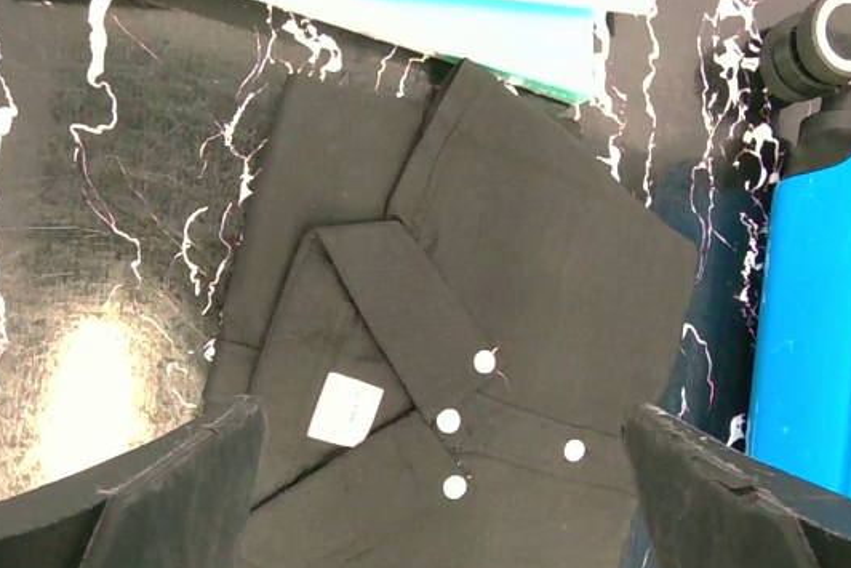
<question>Suppose the picture is shown in a mirror. Does the luggage at pixel x=816, y=344 then appear on the right?</question>
<answer>no</answer>
<question>Poking the luggage at pixel x=816, y=344 so it moves toward the image's vertical centre line: left or right side?</question>
<answer>right</answer>
